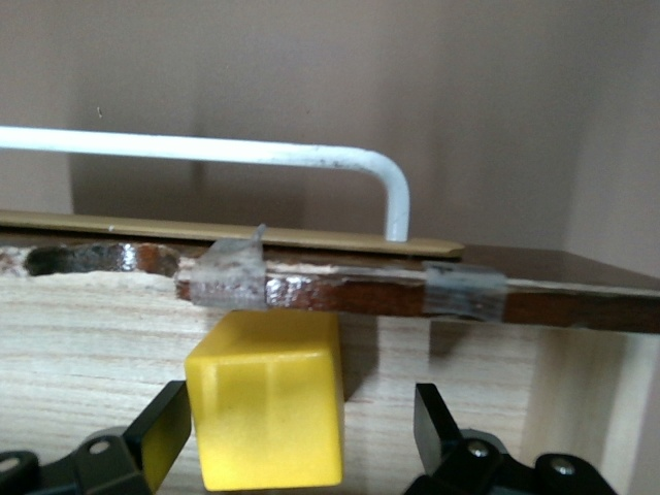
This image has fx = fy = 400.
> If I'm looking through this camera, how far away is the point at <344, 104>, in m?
0.273 meters
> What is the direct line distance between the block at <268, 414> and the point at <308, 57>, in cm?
23.0 centimeters
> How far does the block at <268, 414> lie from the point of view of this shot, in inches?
5.1 inches
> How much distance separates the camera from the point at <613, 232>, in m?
0.280 meters
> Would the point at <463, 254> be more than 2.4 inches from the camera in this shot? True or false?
true
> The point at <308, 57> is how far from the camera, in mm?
268 millimeters
